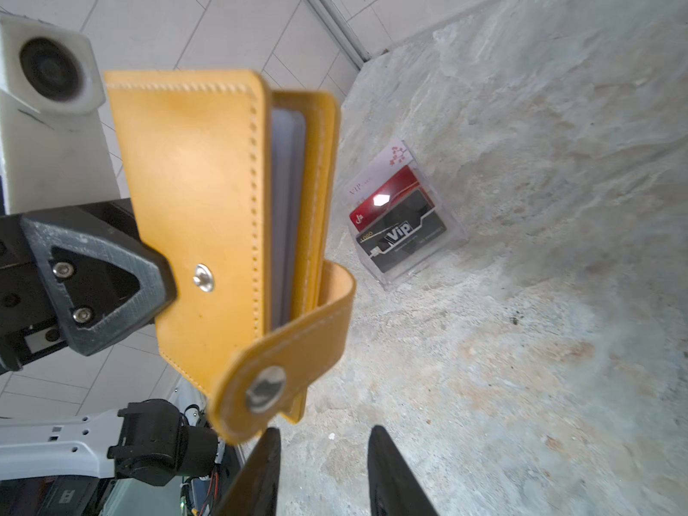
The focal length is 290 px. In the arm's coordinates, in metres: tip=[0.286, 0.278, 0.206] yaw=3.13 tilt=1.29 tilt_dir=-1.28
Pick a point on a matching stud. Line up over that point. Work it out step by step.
Matching stud: pixel (204, 277)
Going straight down, the gripper lands at: (512, 489)
Error right in the image ~ -0.003 m
Error up in the image ~ 0.040 m
Image right, in the arm's axes = (cos(yaw), sin(yaw)) = (cos(3.13), sin(3.13)) = (-1.000, 0.012)
Image up, in the arm's axes = (-sin(yaw), cos(yaw)) = (-0.012, -1.000)
Move = error right * image right + error up * image up = -0.003 * (-1.000, 0.012) + 0.040 * (-0.012, -1.000) = (0.003, -0.040) m
New position = tip + move = (0.286, 0.278) + (0.003, -0.040) = (0.289, 0.238) m
Distance to move = sqrt(0.003**2 + (-0.040)**2) = 0.040 m
Lined up before the move (within 0.02 m)? 0.040 >= 0.02, so no
